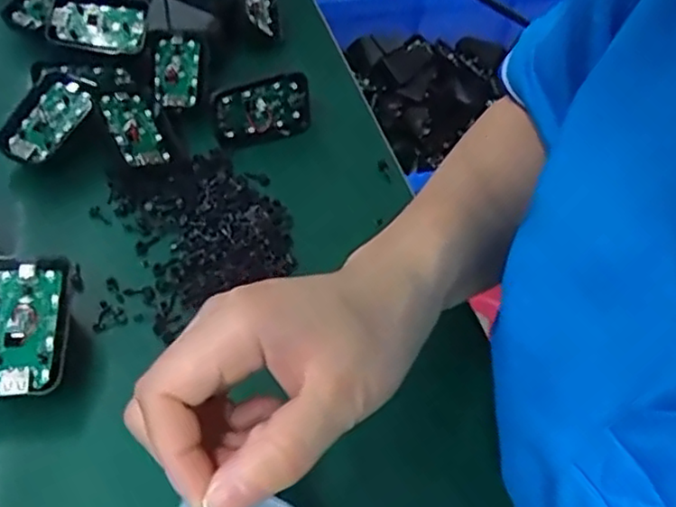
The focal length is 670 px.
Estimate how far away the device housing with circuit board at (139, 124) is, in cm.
43.5
